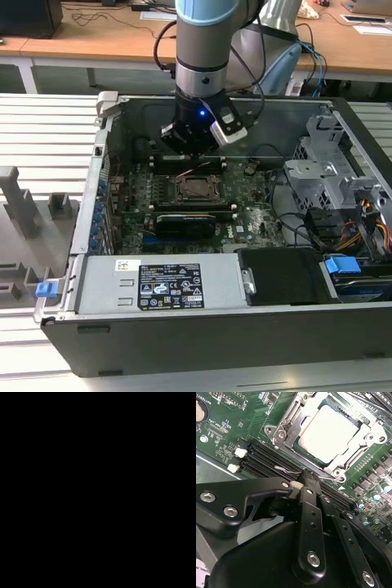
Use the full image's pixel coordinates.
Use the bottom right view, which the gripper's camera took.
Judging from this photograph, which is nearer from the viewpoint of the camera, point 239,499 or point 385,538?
point 239,499

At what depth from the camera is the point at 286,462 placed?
173 mm

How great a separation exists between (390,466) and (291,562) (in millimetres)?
155

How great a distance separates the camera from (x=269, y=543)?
69 mm

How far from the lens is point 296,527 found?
8.3 centimetres

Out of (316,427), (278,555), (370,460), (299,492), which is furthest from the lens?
(370,460)

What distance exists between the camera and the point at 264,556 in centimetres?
6.3

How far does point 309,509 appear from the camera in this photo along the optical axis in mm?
94

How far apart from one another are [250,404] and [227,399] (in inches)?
0.85

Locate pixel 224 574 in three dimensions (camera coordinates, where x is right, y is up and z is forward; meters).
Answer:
(-0.022, -0.026, 0.051)

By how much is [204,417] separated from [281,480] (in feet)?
0.34

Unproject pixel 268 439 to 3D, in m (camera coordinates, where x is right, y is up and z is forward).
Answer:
(-0.025, 0.051, 0.163)

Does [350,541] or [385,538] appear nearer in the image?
[350,541]

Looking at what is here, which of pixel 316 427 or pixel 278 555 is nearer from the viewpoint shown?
pixel 278 555

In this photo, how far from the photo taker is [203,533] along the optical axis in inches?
2.62

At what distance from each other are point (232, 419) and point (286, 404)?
5.4 cm

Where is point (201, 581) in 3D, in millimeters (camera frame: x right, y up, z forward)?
(-58, -57, 101)

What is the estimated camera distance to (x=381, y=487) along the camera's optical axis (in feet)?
0.59

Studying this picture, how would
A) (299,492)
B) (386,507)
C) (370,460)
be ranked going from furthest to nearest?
(386,507) > (370,460) > (299,492)

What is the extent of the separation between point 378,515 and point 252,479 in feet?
0.59

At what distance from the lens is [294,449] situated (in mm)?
163

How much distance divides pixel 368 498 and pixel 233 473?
0.16 m

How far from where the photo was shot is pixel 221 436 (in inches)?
6.48
